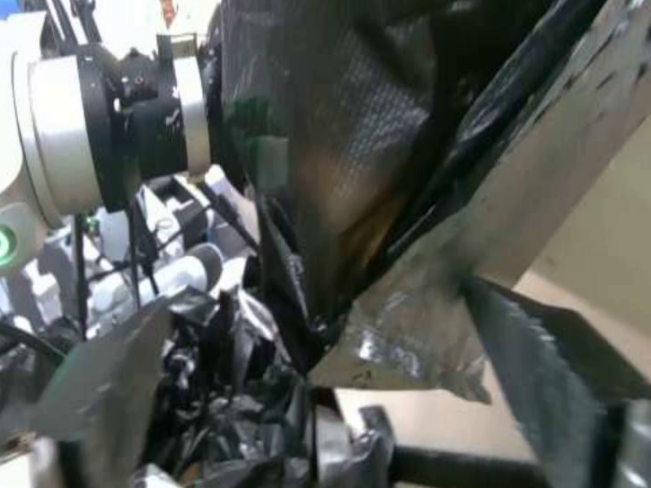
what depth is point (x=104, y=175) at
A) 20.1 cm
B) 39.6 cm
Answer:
A
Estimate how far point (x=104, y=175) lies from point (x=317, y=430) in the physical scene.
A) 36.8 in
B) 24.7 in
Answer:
B
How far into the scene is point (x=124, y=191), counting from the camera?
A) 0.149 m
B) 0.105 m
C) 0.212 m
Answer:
C
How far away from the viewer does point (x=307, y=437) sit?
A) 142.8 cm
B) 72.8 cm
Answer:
B
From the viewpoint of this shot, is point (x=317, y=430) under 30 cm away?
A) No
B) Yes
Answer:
A
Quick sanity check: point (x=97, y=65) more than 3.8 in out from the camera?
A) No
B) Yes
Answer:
B
